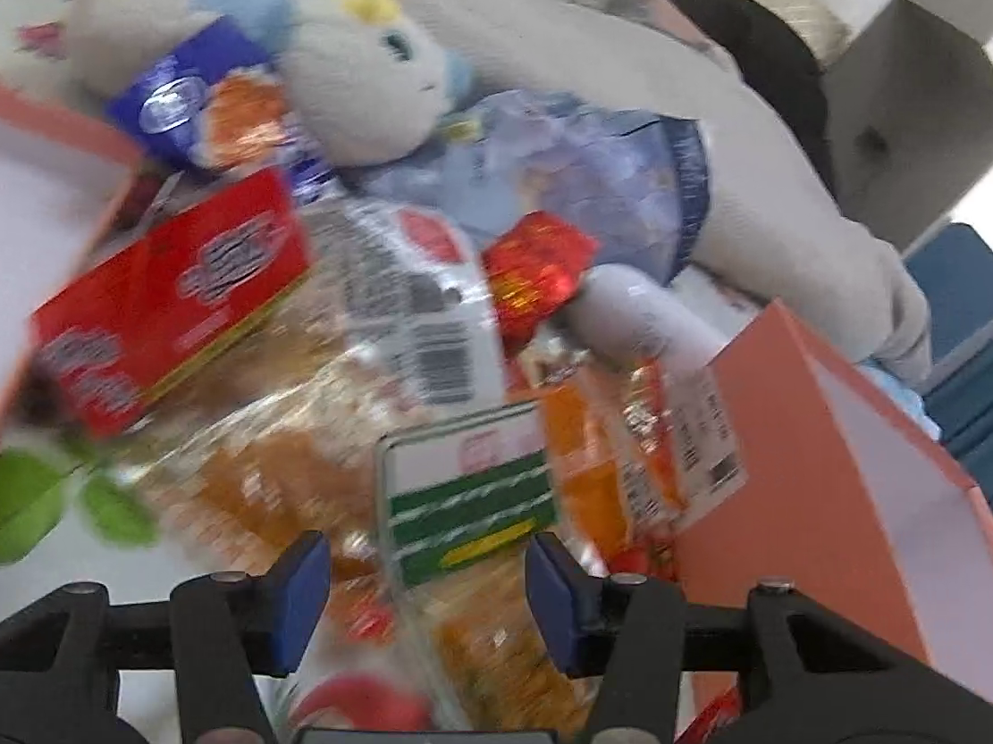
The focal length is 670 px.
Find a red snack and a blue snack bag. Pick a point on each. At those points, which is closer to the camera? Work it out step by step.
Red snack: at (537, 263), depth ≈ 39.6 cm
Blue snack bag: at (209, 110), depth ≈ 26.0 cm
Comparison: 26.0 < 39.6
Closer to the camera: blue snack bag
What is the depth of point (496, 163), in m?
0.41
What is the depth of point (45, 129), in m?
0.25
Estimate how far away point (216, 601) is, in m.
0.09
